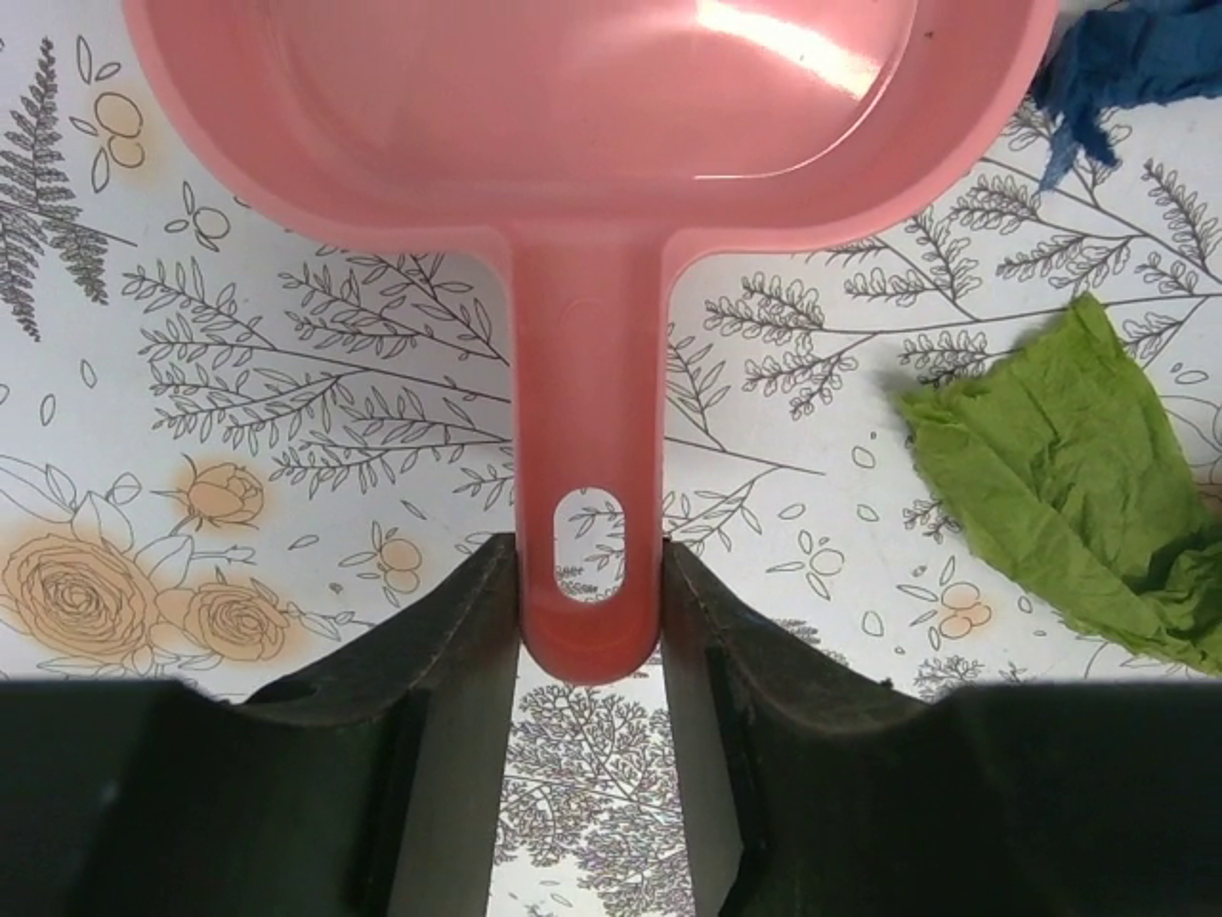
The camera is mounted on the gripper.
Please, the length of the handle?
83 millimetres.
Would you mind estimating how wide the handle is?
25 millimetres.
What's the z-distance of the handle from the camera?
122 millimetres.
